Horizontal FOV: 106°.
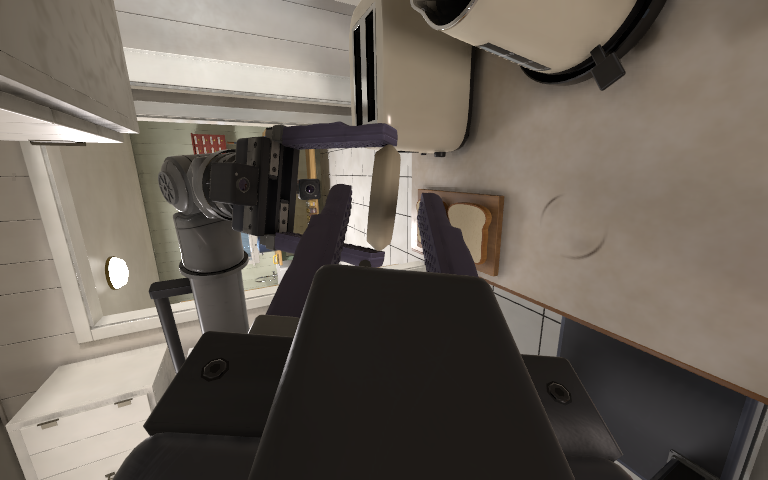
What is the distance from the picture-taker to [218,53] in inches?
58.62

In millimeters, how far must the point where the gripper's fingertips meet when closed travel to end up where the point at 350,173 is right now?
3615

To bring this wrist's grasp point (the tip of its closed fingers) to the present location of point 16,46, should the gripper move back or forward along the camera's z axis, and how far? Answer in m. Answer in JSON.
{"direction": "forward", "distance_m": 0.055}

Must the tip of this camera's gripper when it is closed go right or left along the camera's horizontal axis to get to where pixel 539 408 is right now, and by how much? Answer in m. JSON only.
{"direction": "right", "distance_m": 0.017}

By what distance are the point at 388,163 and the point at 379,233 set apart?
41mm

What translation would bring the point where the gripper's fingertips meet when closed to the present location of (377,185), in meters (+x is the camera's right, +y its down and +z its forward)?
(-0.005, -0.009, -0.001)

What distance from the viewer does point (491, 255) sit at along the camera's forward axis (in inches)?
21.29

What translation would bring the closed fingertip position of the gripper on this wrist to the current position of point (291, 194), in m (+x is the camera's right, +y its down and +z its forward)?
(-0.084, -0.019, 0.096)

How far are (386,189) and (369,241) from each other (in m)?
0.04

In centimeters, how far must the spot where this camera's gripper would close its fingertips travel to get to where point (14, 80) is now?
29.5

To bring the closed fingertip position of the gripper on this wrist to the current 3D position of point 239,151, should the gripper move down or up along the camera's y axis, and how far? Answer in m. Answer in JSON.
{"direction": "up", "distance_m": 0.054}

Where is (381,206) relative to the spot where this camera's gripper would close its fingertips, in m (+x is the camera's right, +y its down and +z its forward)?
(-0.002, 0.003, -0.003)

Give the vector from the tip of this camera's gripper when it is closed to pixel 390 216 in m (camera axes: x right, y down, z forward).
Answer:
(0.003, 0.008, 0.001)

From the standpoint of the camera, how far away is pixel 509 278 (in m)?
0.53

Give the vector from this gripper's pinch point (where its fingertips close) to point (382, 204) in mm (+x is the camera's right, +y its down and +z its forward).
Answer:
(-2, 2, -3)

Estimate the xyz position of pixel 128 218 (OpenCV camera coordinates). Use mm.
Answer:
(-2905, -244, 3314)

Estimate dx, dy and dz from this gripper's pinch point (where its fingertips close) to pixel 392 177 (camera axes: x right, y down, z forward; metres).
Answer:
(0.004, -0.014, -0.002)

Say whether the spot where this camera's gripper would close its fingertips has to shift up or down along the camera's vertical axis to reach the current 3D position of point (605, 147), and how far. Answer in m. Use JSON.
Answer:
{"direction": "up", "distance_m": 0.095}

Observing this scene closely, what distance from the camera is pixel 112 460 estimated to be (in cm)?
127.4
